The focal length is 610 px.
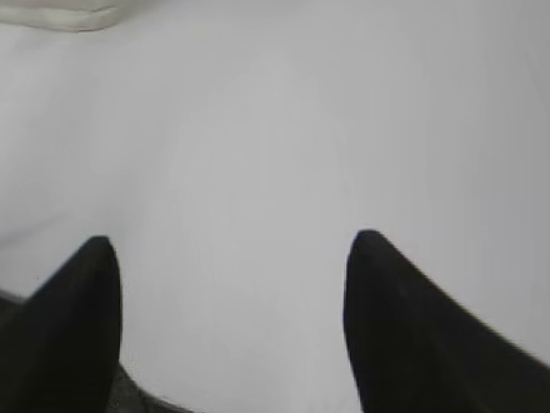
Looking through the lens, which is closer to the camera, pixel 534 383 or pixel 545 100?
pixel 534 383

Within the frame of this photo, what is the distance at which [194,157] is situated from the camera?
395 millimetres

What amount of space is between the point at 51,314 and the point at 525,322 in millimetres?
314

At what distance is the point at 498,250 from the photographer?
1.210ft

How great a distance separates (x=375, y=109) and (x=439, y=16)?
0.342 feet

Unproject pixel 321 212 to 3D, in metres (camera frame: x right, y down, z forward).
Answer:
(0.029, 0.003, 0.378)

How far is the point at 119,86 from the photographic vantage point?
0.422 m

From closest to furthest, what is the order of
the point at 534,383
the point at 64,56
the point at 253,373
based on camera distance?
the point at 534,383 < the point at 253,373 < the point at 64,56

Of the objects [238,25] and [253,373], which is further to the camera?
[238,25]

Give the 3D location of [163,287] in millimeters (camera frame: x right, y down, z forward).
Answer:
(-64, 46, 353)

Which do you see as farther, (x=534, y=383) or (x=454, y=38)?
(x=454, y=38)

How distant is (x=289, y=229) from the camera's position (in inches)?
14.64

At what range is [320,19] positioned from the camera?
0.457m

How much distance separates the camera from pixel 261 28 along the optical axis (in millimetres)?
452

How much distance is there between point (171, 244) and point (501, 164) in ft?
0.699

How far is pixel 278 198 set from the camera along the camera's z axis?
15.04 inches

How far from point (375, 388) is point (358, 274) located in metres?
0.019

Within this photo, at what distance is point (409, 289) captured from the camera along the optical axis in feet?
0.316

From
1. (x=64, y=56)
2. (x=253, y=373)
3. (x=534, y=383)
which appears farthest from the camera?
(x=64, y=56)

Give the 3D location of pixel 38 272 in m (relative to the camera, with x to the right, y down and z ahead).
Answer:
(-0.138, 0.038, 0.355)

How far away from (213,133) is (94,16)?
129mm

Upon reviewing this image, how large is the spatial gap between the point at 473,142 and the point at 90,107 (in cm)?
25.7

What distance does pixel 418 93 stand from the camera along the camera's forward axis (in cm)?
42.5
